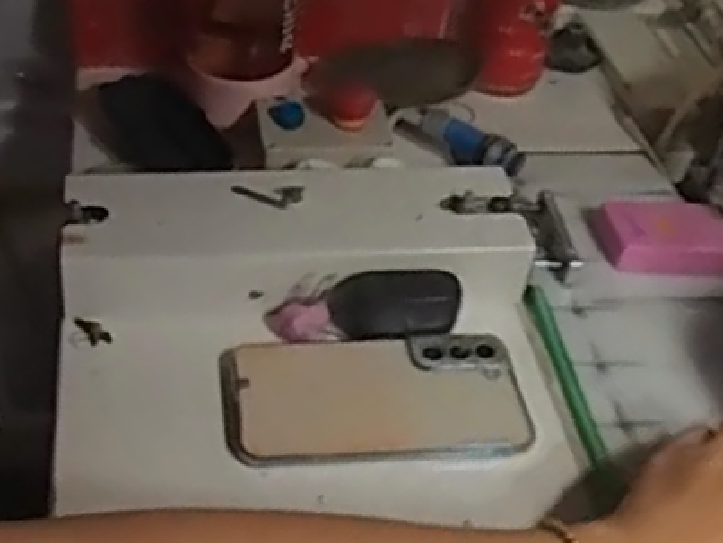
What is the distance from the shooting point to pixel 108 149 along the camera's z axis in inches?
27.12

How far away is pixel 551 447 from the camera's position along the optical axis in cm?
54.8

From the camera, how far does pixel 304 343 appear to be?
1.866 feet

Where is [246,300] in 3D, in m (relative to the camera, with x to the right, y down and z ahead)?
(-0.062, 0.015, 0.578)

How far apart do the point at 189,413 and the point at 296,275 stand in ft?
0.327

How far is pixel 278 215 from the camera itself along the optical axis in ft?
1.899

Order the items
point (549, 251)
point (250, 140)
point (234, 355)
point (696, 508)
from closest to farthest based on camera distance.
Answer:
point (696, 508)
point (234, 355)
point (549, 251)
point (250, 140)

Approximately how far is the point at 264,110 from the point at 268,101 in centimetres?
1.4

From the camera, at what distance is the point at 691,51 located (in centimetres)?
84.6

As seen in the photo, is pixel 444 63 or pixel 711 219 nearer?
pixel 711 219

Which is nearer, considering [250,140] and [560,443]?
[560,443]

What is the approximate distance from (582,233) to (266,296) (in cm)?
20.0

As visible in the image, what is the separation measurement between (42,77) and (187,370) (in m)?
0.350

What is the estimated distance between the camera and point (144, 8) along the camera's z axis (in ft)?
2.288

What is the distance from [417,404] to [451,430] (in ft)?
0.073

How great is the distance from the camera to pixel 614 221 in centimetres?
63.0

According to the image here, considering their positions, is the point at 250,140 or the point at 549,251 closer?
the point at 549,251

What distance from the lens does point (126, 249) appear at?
0.558 m

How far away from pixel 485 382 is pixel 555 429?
41 mm

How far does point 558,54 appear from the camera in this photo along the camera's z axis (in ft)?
2.659

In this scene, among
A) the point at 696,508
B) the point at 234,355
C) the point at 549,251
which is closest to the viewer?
the point at 696,508

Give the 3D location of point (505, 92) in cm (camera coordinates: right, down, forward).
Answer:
(10.0, -12.7, 76.8)

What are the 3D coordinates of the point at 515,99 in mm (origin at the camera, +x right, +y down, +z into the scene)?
(108, -122, 771)
